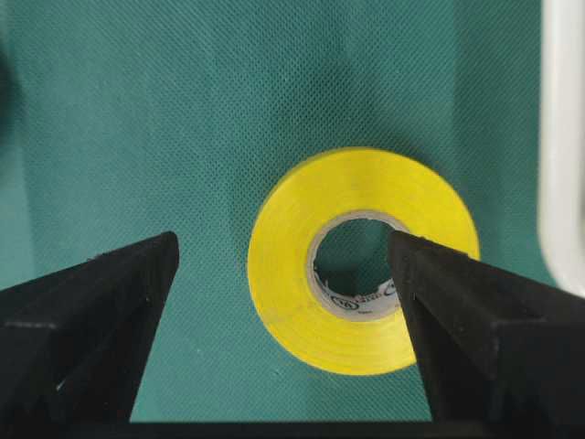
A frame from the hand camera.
Operator: Please tell me the depth of the spot at 179,26 as seen from the camera. Use cm. Answer in JSON.
Robot: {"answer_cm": 19.1}
Operator: Please tell me the depth of the yellow tape roll at pixel 362,270 as seen from the camera. Use cm. Answer in JSON.
Robot: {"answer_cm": 20.2}
Operator: Please tell me the depth of the spot at 381,406 as seen from the camera. Use cm. Answer in JSON.
Robot: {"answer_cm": 21.2}
Operator: Please tell me the depth of the spot at 525,91 as seen from the camera. Use cm. Answer in JSON.
Robot: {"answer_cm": 19.3}
Operator: Please tell me the depth of the spot at 464,255 as seen from the camera. Use cm. Answer in JSON.
Robot: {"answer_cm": 12.7}
Operator: Please tell me the depth of the spot at 301,375 as seen from the camera. Use cm. Answer in JSON.
Robot: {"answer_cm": 21.0}
Operator: Estimate the distance between the camera and the spot at 420,19. Use cm. Answer in JSON.
Robot: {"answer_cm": 19.0}
